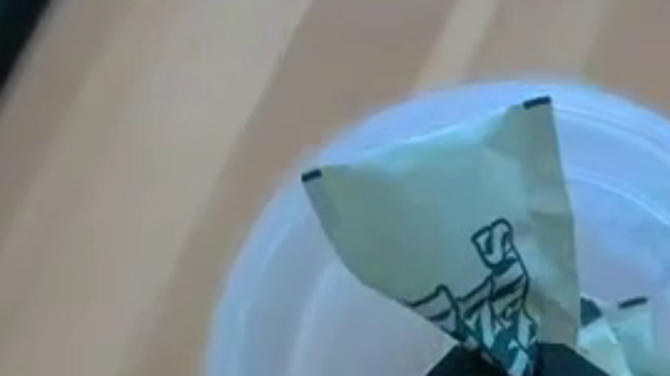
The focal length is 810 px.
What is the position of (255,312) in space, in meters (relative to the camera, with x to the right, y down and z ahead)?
(-0.015, 0.023, 0.152)

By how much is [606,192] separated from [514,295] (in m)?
0.065

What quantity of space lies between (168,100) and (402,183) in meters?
0.198

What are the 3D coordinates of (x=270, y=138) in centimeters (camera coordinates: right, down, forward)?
(-2.0, -1.5, 26.3)

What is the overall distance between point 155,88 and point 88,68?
0.100ft

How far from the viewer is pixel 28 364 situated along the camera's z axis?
264 millimetres

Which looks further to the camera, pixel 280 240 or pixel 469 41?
pixel 469 41

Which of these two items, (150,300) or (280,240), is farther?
(150,300)

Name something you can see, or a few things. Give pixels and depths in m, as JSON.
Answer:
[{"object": "green-and-white packet", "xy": [452, 222], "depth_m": 0.097}]

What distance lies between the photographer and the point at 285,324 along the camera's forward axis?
0.155 m

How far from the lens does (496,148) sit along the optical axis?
0.099 meters

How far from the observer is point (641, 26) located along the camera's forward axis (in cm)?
23.4

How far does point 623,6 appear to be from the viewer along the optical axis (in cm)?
23.8

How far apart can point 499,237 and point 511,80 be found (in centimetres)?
15.2

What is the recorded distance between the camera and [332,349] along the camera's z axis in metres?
0.159

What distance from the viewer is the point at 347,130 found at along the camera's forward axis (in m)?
0.254

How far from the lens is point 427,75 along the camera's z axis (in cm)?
25.2
